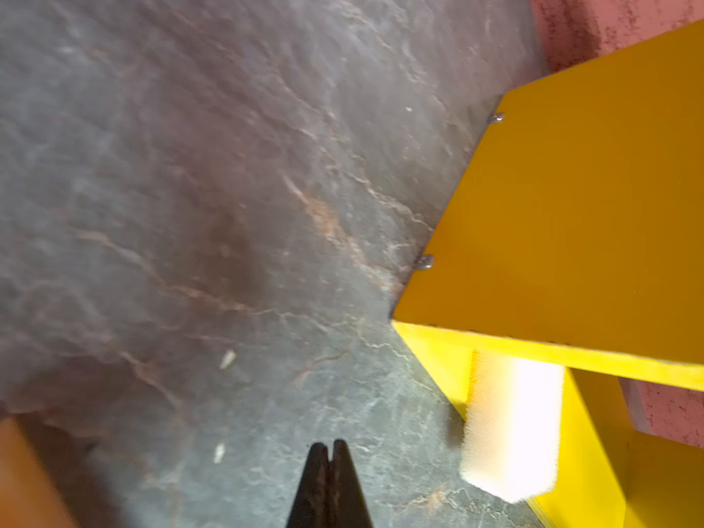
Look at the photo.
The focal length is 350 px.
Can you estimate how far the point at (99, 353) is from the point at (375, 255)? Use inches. 4.6
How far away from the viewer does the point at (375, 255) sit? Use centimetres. 17.3
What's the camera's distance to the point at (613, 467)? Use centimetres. 43.5
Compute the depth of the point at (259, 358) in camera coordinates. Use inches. 5.0
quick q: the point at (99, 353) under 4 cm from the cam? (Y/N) N
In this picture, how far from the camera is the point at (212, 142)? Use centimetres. 11.6
